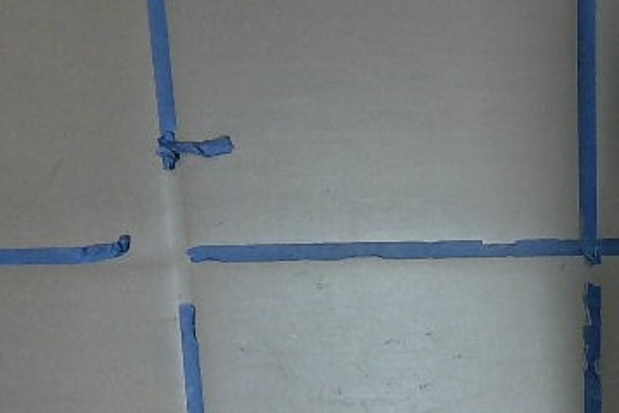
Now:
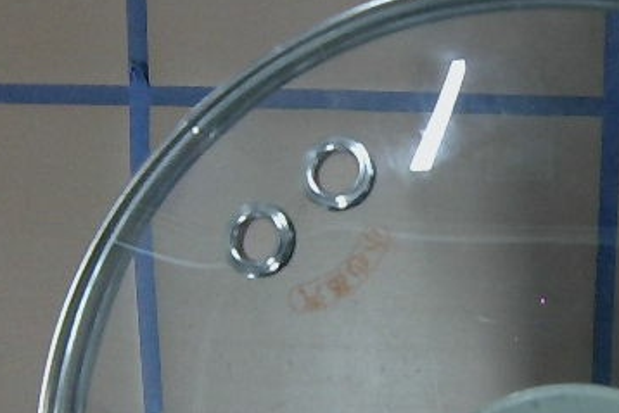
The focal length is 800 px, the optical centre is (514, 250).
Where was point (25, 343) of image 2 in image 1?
[49, 69]
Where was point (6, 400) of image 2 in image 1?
[34, 126]
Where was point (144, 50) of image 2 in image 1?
out of view
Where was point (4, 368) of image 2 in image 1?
[31, 96]
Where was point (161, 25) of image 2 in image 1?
out of view
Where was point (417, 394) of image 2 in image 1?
[411, 99]
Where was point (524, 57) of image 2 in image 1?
out of view
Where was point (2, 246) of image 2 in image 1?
out of view
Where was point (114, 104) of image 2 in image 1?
out of view
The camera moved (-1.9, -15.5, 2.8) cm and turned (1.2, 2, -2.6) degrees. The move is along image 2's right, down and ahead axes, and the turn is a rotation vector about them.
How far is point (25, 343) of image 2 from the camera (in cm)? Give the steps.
Same point in image 1: (49, 69)
Lens distortion: small
Corrected for the turn = (49, 69) rotated by (-1.2, -2, 2.6) degrees = (22, 61)
Shift in y = 61 - 343 = -282 px
Pixels from centre = 61 - 250 = -189 px
Depth = (focal length * move down - pixels from centre * move ahead) / shift = (800 * (-15.5) - (-189) * 2.8) / (-282) = (-12400 - (-529.2)) / (-282) = -11870.8 / (-282) = 42.1 cm
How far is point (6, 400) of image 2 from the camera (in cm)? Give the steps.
Same point in image 1: (34, 126)
Lens distortion: small
Corrected for the turn = (34, 126) rotated by (-1.2, -2, 2.6) degrees = (3, 118)
Shift in y = 118 - 400 = -282 px
Pixels from centre = 118 - 250 = -132 px
Depth = (focal length * move down - pixels from centre * move ahead) / shift = (800 * (-15.5) - (-132) * 2.8) / (-282) = (-12400 - (-369.6)) / (-282) = -12030.4 / (-282) = 42.7 cm
